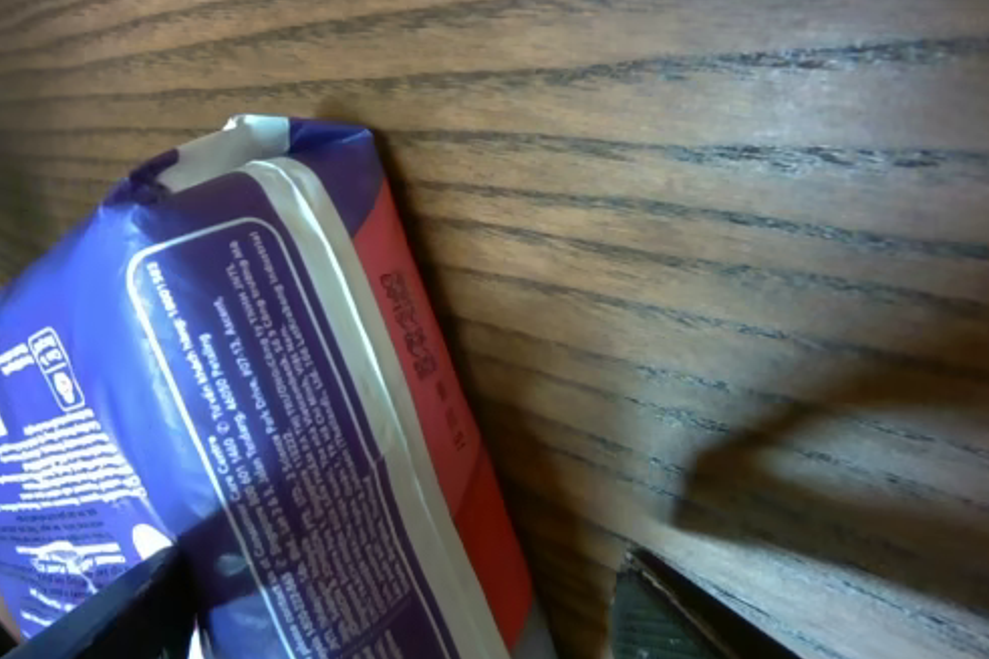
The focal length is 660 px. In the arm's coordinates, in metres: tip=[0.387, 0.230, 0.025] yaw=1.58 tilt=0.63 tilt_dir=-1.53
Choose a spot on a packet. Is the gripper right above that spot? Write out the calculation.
Packet: pixel (190, 393)
Where the gripper would land: (399, 583)
Error right in the image ≈ -0.024 m
Error up in the image ≈ 0.029 m
Image right, in the arm's axes = (cos(yaw), sin(yaw)) = (cos(1.58), sin(1.58)) = (-0.009, 1.000)
Image up, in the arm's axes = (-sin(yaw), cos(yaw)) = (-1.000, -0.009)
Move = error right × image right + error up × image up = -0.024 × (-0.009, 1.000) + 0.029 × (-1.000, -0.009) = (-0.029, -0.024) m
Target = tip + move = (0.387, 0.230) + (-0.029, -0.024) = (0.358, 0.206) m
Distance to move = √((-0.029)² + (-0.024)²) = 0.038 m
Lined up (within 0.02 m)? 0.038 ≥ 0.02, so no
